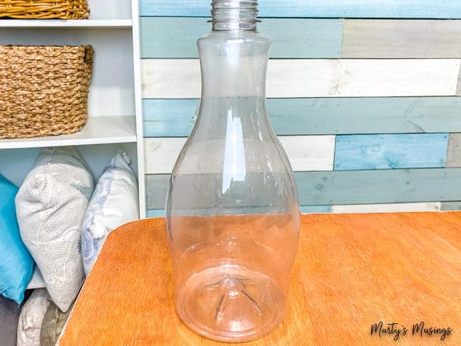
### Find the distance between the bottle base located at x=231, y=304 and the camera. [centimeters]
The camera is 63.7 centimeters from the bottle base located at x=231, y=304.

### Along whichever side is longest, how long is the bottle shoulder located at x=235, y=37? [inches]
Roughly 2.4 inches at its longest.

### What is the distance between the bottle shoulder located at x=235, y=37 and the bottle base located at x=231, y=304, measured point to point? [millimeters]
It's about 228 millimeters.

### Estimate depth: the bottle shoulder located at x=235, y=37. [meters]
Roughly 0.622 meters.

